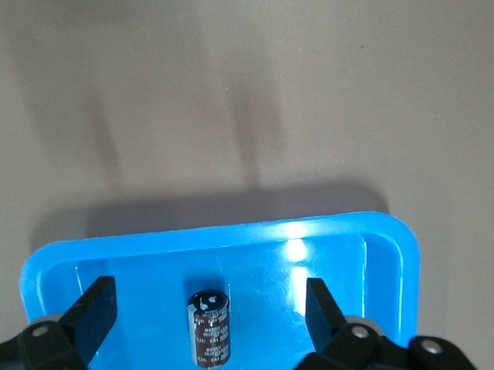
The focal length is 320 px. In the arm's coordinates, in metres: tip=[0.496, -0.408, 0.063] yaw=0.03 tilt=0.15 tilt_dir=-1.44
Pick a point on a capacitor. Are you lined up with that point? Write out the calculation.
Capacitor: at (212, 324)
Where the gripper would land: (215, 236)
Error right in the image ≈ -0.003 m
Error up in the image ≈ -0.050 m
Image right, in the arm's axes = (cos(yaw), sin(yaw)) = (cos(0.03), sin(0.03)) = (1.000, 0.030)
Image up, in the arm's axes = (-sin(yaw), cos(yaw)) = (-0.030, 1.000)
Move = error right × image right + error up × image up = -0.003 × (1.000, 0.030) + (-0.050) × (-0.030, 1.000) = (-0.002, -0.050) m
Goal = tip + move = (0.496, -0.408) + (-0.002, -0.050) = (0.494, -0.458) m
Length of the move = √((-0.002)² + (-0.050)²) = 0.050 m
Lined up (within 0.02 m)? 0.050 ≥ 0.02, so no
